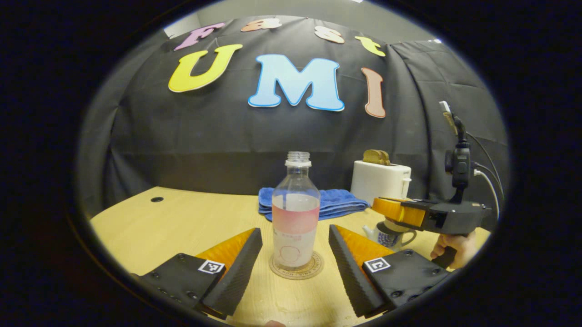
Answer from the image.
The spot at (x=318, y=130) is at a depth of 44.6 centimetres.
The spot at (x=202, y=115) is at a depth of 41.5 centimetres.
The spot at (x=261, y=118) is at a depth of 42.9 centimetres.
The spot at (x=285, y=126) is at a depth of 43.8 centimetres.
